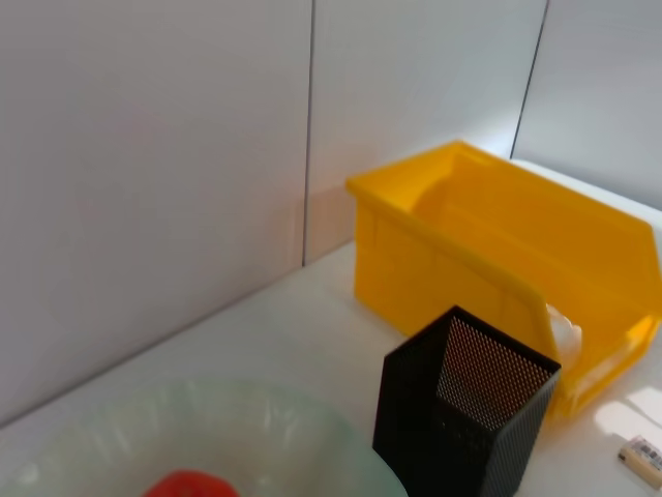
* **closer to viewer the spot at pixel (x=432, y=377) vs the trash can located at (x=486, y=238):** The spot at pixel (x=432, y=377).
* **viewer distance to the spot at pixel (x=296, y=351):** 20.1 inches.
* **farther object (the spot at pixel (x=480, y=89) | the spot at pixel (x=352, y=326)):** The spot at pixel (x=480, y=89).
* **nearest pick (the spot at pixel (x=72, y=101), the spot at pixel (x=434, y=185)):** The spot at pixel (x=72, y=101).
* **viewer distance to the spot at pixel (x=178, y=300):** 19.9 inches.
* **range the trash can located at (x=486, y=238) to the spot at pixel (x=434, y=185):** 2.6 inches.
